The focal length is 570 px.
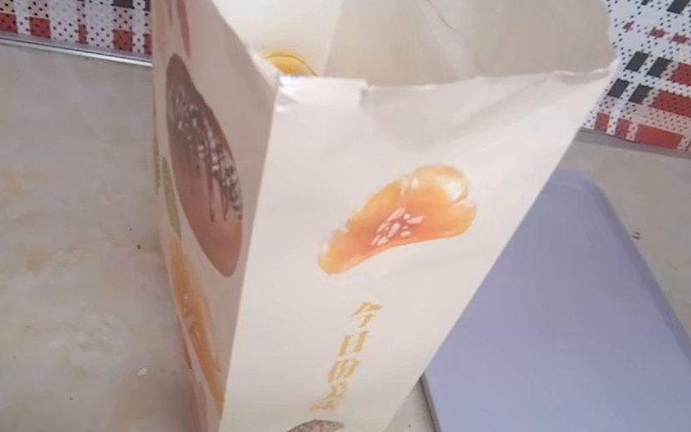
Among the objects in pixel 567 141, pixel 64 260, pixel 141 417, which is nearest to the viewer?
pixel 567 141

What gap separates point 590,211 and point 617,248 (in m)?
0.048

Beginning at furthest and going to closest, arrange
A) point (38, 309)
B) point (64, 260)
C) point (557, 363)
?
point (557, 363), point (64, 260), point (38, 309)

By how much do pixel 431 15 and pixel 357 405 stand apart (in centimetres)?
19.0

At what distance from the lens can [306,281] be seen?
203 millimetres

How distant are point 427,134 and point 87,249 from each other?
0.321 metres

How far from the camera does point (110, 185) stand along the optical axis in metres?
0.455

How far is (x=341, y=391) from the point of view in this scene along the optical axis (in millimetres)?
290

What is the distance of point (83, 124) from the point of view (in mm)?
493

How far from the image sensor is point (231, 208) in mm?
181

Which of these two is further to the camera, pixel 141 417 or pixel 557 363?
pixel 557 363

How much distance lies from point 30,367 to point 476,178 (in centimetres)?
29.5

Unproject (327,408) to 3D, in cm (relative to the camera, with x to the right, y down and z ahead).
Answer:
(-1.0, 9.9, 29.9)

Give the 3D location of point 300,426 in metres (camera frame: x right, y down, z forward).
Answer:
(-0.026, 0.111, 0.305)

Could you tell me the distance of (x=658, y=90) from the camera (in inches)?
30.09

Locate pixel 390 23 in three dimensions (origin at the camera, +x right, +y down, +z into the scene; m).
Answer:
(0.023, -0.093, 0.328)

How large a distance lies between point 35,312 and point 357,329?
242 millimetres

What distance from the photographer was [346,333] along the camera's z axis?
244 mm

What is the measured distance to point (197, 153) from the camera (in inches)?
7.63

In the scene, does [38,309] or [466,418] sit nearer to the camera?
[38,309]

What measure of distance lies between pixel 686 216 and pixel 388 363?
0.532m

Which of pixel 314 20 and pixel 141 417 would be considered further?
pixel 314 20

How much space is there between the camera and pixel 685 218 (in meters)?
0.669
